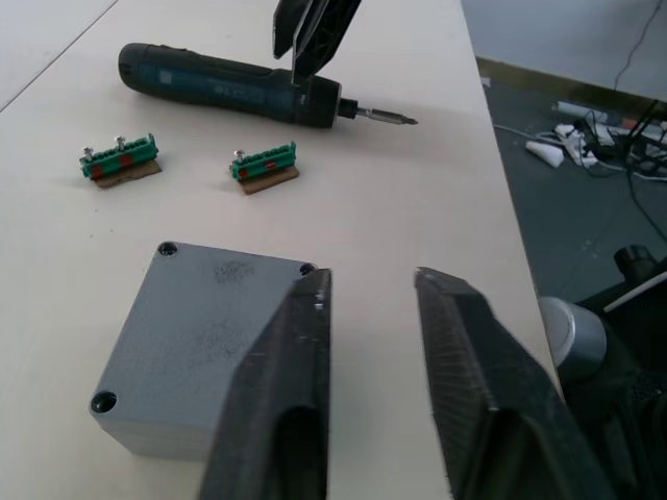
Compare the depth of the point at (x=630, y=293) and the point at (x=327, y=309); which is closer to the camera?
Answer:
point at (x=327, y=309)
Compare the depth of the point at (x=100, y=418) and the lid located at (x=204, y=333); which is closer to the camera?
Answer:
point at (x=100, y=418)
Compare the depth of the point at (x=574, y=350) and the point at (x=148, y=194); which is closer to the camera?
Answer:
point at (x=148, y=194)
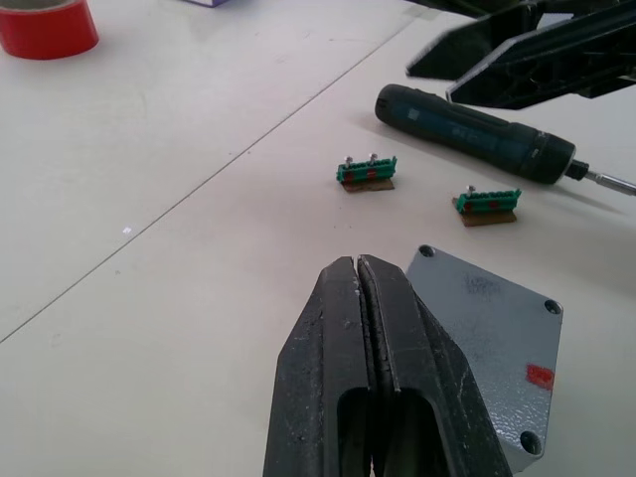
Compare the depth of the black electric screwdriver located at (x=468, y=134) and the flat grey lid located at (x=486, y=317); which is closer to the camera?
Answer:
flat grey lid
Compare the depth of the point at (x=81, y=253) and the point at (x=370, y=327); which is closer to the camera?
Answer:
point at (x=370, y=327)
Compare the depth of the point at (x=463, y=196) and the point at (x=548, y=392); which is closer to the camera?
Answer:
point at (x=548, y=392)
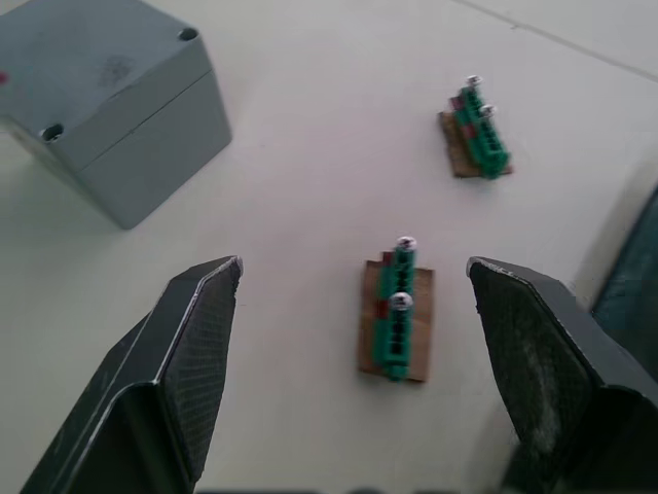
Compare the depth of the point at (x=604, y=277) and the point at (x=378, y=332); which is closer to the camera?
Answer:
point at (x=378, y=332)
Compare the depth of the small green terminal block located at (x=396, y=320) and the point at (x=110, y=359); which is closer to the camera?
Answer:
point at (x=110, y=359)
Compare the depth of the point at (x=537, y=340) and the point at (x=179, y=132); which is closer to the camera?
Answer:
point at (x=537, y=340)
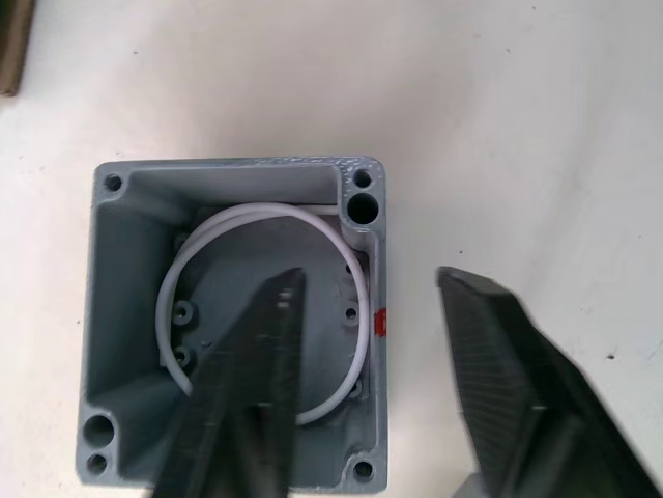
Compare the depth of the point at (x=572, y=81) and the point at (x=310, y=188); which is closer to the camera?
Answer:
point at (x=310, y=188)
